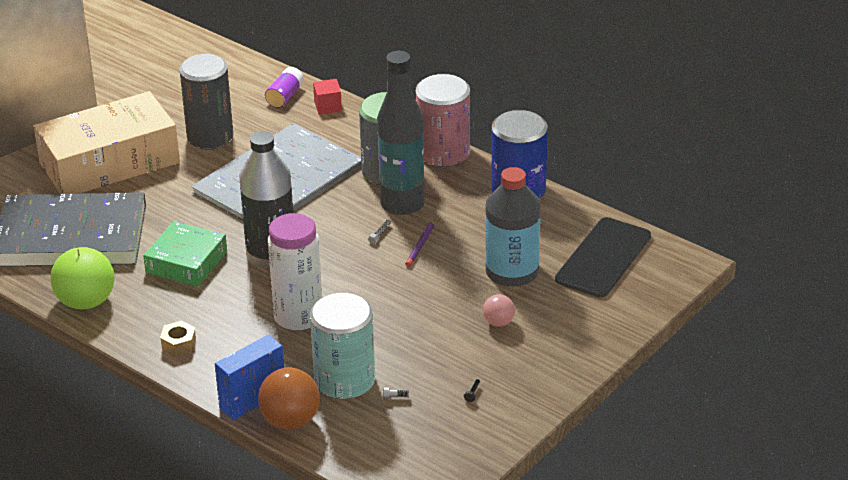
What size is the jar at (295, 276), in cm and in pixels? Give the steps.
True span ~ 15.1 cm
Opposite edges: (291, 213), (299, 330)
Apparent span = sqrt((299 - 291)**2 + (330 - 213)**2) = 117 px
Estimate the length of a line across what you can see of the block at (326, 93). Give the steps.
True span ~ 4.6 cm
Opposite edges: (325, 80), (329, 112)
Apparent span = sqrt((329 - 325)**2 + (112 - 80)**2) = 32 px
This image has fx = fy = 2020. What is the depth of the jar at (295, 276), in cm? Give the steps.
Depth = focal length * true span / apparent span = 2020 * 15.1 / 117 = 260.7 cm
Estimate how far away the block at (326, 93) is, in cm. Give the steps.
Depth = focal length * true span / apparent span = 2020 * 4.6 / 32 = 290.4 cm
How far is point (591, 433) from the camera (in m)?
3.567
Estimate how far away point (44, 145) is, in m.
2.755
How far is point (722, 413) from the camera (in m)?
3.602
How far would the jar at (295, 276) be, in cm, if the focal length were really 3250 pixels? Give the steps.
Depth = focal length * true span / apparent span = 3250 * 15.1 / 117 = 419.4 cm
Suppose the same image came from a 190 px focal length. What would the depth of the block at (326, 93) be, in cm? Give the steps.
Depth = focal length * true span / apparent span = 190 * 4.6 / 32 = 27.3 cm
